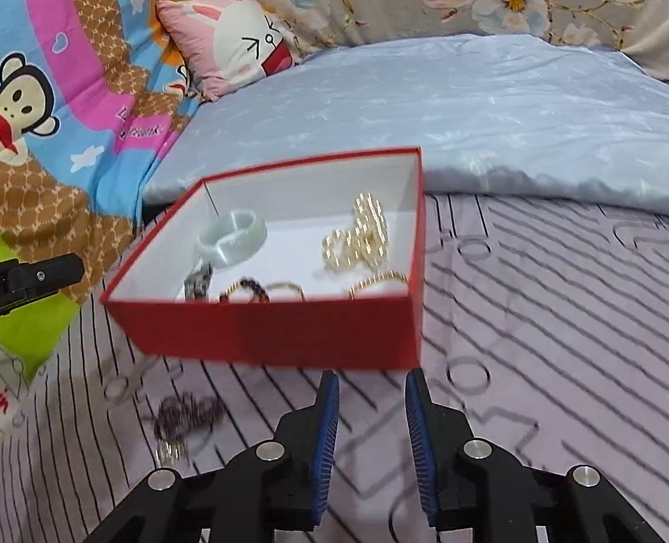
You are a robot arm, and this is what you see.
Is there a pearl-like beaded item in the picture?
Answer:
Yes, there is.
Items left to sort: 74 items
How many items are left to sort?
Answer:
74 items
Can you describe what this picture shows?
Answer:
A black gripper is in front of a red-sided box with a white interior holding bracelets and other jewelry, set on a bed with patterned fabric, a light blue cover and a cartoon pillow.
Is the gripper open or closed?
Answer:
The gripper is open.
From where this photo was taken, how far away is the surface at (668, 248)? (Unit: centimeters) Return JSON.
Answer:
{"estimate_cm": 22.2}
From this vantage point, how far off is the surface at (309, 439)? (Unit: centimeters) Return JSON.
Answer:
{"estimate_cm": 8.3}
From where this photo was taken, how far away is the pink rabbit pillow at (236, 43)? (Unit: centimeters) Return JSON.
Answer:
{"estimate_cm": 79.8}
